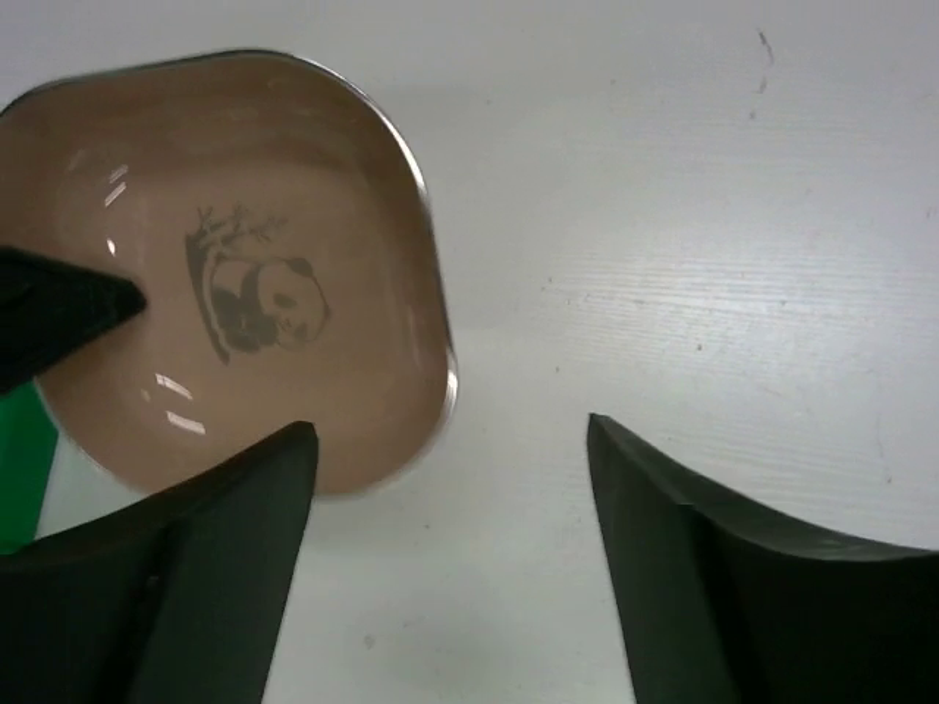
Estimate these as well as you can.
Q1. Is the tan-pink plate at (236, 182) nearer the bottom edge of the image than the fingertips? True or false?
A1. False.

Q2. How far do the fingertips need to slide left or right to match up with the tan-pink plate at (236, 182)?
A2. Approximately 3.2 inches to the left.

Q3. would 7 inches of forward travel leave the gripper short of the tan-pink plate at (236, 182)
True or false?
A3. False.

